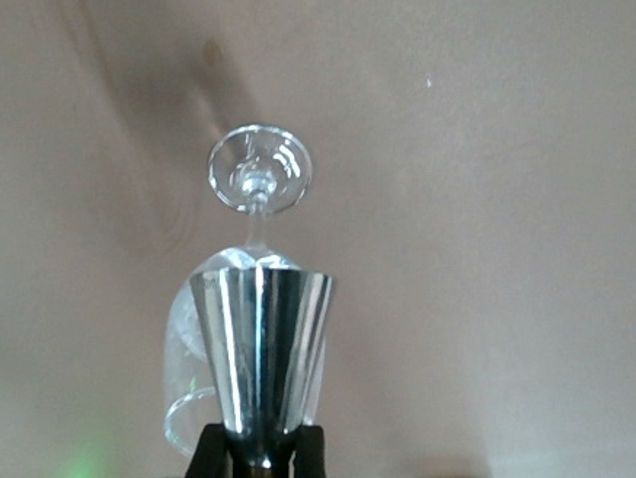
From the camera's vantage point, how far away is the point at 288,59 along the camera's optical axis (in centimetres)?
33.3

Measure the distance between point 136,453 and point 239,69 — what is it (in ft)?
1.566

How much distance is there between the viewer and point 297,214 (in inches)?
16.05

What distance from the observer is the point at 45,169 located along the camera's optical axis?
14.80 inches

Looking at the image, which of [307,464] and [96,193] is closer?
[307,464]

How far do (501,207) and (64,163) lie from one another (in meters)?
0.303

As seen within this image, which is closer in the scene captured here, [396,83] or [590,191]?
[396,83]

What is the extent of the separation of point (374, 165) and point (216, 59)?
123 mm

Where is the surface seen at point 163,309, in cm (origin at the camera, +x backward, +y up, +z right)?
(-46.9, -6.0, -13.0)

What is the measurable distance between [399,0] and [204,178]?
16.6 centimetres

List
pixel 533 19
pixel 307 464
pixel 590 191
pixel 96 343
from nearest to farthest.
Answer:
pixel 307 464 < pixel 533 19 < pixel 590 191 < pixel 96 343

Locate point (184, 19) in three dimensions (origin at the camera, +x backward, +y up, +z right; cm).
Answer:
(-31.6, 12.2, -7.5)

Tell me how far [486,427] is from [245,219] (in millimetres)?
374

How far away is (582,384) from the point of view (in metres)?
0.553

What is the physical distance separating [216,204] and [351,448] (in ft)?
1.175

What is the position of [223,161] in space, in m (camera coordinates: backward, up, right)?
(-0.375, 0.051, -0.063)

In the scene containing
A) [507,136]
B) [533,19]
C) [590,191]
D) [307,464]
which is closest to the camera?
[307,464]

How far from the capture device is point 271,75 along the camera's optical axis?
1.112 feet

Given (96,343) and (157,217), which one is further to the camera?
(96,343)

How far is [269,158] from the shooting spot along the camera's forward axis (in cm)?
37.4

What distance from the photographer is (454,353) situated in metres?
0.515

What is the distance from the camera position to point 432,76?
0.343 metres

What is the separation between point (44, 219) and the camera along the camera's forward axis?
0.403m
